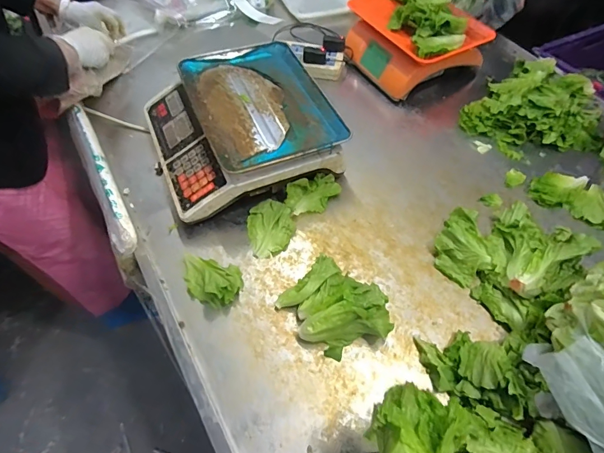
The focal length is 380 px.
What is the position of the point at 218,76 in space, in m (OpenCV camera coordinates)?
(-0.163, -0.296, 0.744)

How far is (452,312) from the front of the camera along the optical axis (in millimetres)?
598

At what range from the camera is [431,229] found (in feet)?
2.212

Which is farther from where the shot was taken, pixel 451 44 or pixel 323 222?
pixel 451 44

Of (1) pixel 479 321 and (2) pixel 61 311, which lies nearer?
(1) pixel 479 321

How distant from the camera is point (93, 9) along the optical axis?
88.8 cm

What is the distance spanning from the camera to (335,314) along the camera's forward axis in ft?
1.738

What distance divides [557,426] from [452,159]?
0.507m

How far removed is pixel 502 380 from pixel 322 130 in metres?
0.474

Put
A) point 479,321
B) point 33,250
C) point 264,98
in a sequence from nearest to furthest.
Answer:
1. point 479,321
2. point 264,98
3. point 33,250

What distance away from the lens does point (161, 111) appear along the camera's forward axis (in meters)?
0.755

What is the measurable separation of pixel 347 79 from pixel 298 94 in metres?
0.282

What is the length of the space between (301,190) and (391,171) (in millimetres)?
197

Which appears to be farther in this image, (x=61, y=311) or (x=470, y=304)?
(x=61, y=311)

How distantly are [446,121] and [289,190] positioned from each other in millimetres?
416

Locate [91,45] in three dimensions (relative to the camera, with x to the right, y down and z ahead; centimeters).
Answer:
(-40.4, -35.0, 74.1)

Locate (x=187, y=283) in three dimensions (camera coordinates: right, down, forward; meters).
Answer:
(-0.179, 0.089, 0.604)

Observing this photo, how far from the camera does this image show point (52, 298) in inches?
54.23

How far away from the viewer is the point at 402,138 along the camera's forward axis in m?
0.811

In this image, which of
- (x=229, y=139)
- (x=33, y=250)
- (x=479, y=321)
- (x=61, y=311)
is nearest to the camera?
(x=479, y=321)

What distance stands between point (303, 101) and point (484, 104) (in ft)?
1.351

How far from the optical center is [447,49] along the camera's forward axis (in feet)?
2.537

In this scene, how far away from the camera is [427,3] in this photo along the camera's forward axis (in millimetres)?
821
